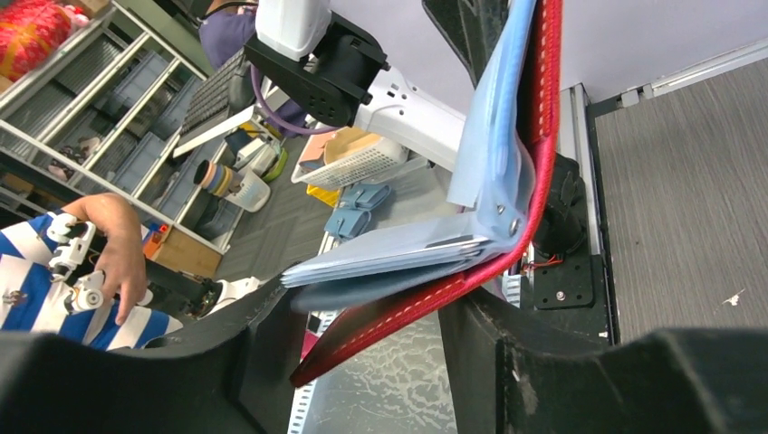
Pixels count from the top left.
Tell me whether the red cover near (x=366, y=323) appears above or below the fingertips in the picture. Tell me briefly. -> The red cover near (x=366, y=323) appears below the fingertips in the picture.
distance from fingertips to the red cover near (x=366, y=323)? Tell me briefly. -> Approximately 4.1 cm.
